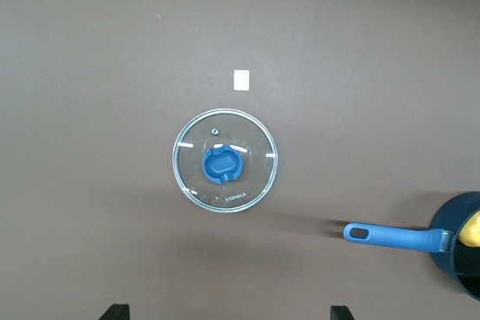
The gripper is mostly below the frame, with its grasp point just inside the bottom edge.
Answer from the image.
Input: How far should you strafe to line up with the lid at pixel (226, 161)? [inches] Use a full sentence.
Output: I need to move sideways to line up with the lid at pixel (226, 161), and the move is 1.2 in left.
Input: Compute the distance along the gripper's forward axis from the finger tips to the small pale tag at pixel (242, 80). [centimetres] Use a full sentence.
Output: Depth-wise, along the approach, the small pale tag at pixel (242, 80) lies in front of the fingers by 39.3 cm.
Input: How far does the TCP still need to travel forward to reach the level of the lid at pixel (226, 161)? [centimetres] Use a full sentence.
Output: Counting only the direction the gripper points, the lid at pixel (226, 161) is ahead of the jaw tips by 36.0 cm.
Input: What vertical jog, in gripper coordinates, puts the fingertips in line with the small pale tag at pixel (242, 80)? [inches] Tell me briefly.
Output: You'd move 7.6 in up.
